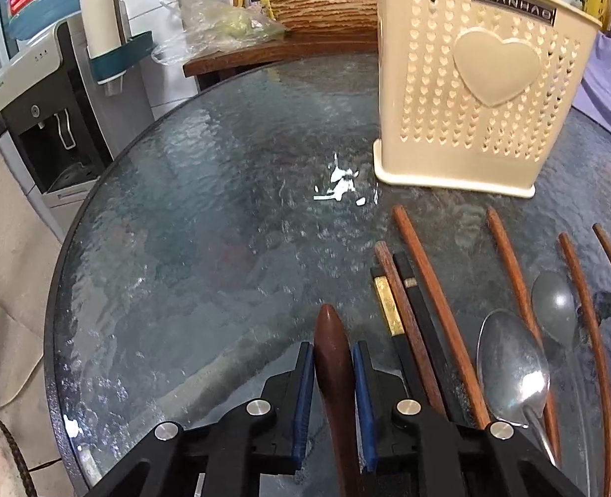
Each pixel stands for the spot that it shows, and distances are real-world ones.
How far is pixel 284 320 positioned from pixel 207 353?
0.144ft

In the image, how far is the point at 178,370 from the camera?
139mm

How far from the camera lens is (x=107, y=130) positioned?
0.588m

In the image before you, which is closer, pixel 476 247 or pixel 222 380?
pixel 222 380

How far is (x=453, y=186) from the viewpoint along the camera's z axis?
202mm

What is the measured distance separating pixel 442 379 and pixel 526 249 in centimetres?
11.4

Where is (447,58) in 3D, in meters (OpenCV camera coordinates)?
(0.076, -0.109, 0.133)

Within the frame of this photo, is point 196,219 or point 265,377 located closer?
point 265,377

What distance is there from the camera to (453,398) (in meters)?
0.109

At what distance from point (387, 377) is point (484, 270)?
106 mm

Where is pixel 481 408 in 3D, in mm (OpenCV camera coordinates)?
(75, 69, 102)

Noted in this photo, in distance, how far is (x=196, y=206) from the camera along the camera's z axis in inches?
8.72

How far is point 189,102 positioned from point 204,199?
0.257m

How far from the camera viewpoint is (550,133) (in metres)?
0.149

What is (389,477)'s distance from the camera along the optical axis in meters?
0.096

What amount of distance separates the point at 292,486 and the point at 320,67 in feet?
1.686

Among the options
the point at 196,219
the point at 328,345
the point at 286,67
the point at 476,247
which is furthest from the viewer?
the point at 286,67

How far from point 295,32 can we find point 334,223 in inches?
27.99

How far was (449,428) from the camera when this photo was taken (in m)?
0.062

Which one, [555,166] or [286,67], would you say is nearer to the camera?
[555,166]

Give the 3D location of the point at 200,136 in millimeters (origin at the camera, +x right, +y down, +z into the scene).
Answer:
(-115, -121, 302)

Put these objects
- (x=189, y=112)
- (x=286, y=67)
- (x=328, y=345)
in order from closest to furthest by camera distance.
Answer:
(x=328, y=345) < (x=189, y=112) < (x=286, y=67)

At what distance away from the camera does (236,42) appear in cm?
63.3
